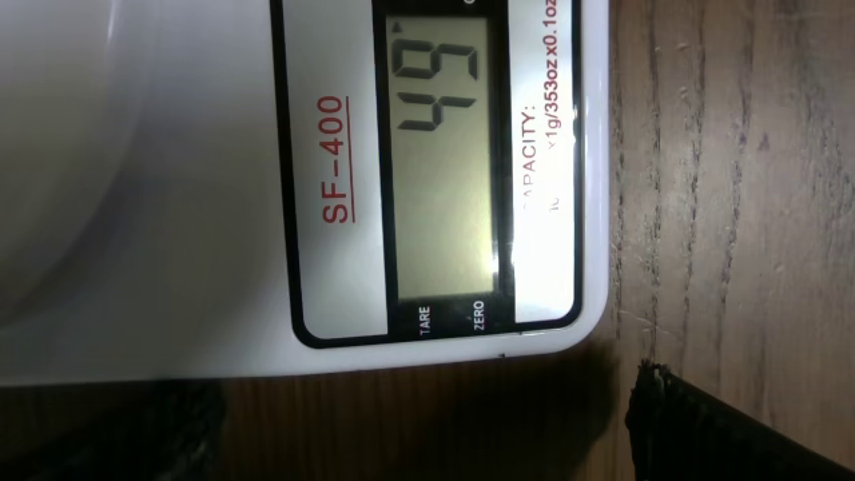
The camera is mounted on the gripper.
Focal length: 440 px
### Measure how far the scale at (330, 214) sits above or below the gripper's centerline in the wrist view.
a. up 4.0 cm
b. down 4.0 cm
a.

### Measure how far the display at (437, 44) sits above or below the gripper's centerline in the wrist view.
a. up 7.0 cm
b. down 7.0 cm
a.

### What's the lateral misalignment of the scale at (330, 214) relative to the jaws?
Left 1.8 cm.

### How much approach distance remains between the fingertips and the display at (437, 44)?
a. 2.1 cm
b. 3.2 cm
a.

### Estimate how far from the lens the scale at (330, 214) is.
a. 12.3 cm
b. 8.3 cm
b.

